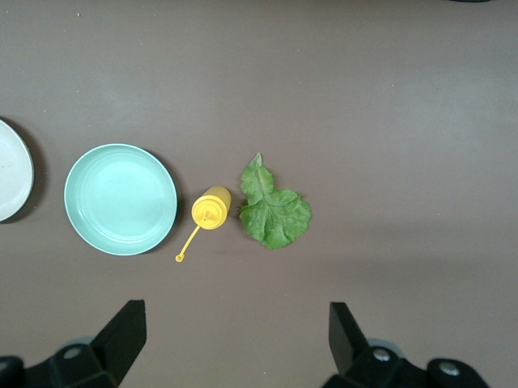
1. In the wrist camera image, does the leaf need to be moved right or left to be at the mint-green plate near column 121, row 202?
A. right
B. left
B
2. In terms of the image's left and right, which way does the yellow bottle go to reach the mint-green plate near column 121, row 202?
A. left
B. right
A
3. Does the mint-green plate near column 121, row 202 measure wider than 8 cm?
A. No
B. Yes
B
